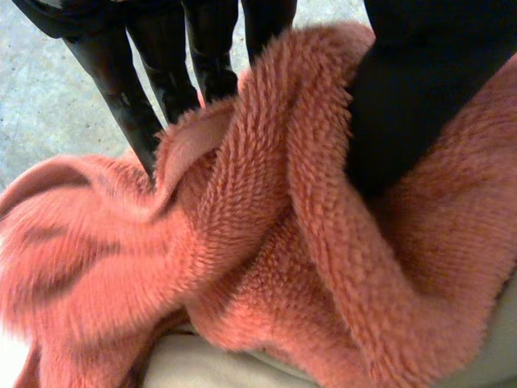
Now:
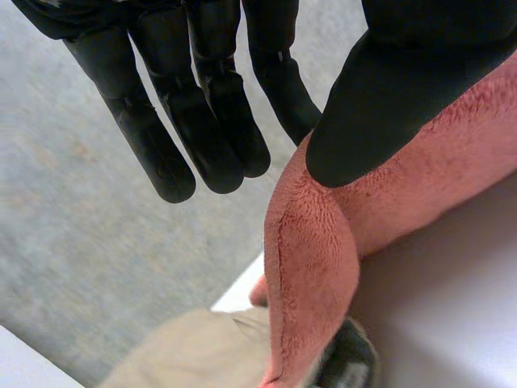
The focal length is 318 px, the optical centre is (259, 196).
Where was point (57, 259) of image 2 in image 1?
[53, 134]
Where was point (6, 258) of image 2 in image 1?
out of view
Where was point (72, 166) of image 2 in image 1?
out of view
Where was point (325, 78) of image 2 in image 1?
out of view
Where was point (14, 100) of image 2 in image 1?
out of view
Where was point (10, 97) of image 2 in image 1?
out of view
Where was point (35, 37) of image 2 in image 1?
out of view
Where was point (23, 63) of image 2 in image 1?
out of view
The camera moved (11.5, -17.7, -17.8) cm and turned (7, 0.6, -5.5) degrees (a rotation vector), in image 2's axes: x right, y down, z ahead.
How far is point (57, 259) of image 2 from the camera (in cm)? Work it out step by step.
Match in image 1: (53, 134)
Lens distortion: small
With the camera's turn undone = (53, 134) rotated by (-7, -0.6, 5.5) degrees = (57, 154)
Parallax in y = 154 - 259 = -105 px
Pixels from centre = 154 - 196 = -42 px
Depth = (focal length * move down - pixels from centre * move ahead) / parallax = (318 * (-17.7) - (-42) * (-17.8)) / (-105) = (-5628.6 - 747.6) / (-105) = -6376.2 / (-105) = 60.7 cm
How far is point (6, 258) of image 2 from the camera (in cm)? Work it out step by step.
Match in image 1: out of view, so can't triangulate
Depth: about 57.8 cm
